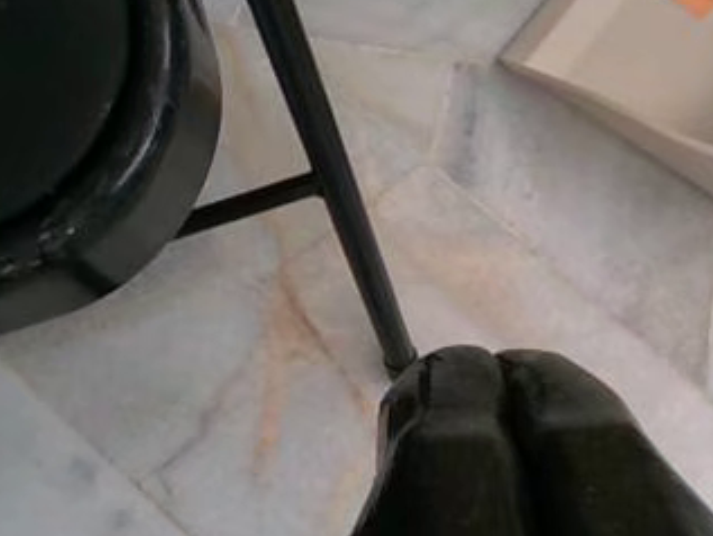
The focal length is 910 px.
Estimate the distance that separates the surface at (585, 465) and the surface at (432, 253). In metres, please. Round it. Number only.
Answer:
0.58
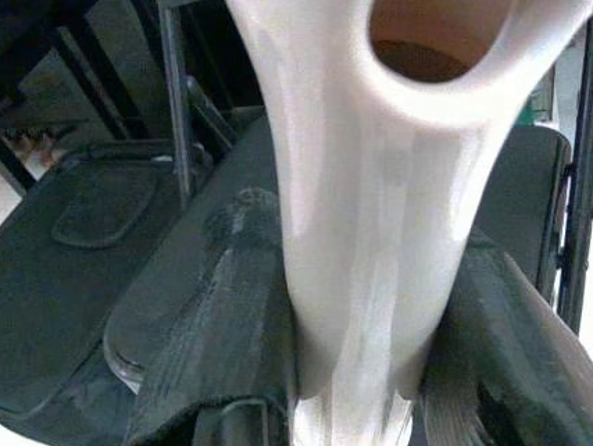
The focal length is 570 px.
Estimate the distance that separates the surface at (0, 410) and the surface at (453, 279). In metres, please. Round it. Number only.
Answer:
0.82
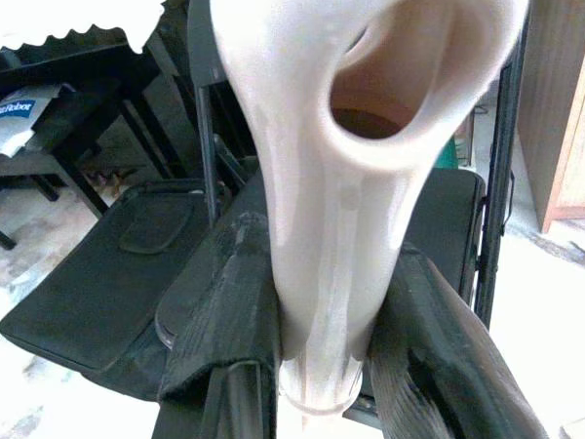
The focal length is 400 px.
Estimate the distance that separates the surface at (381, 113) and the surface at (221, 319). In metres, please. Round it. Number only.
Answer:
0.04
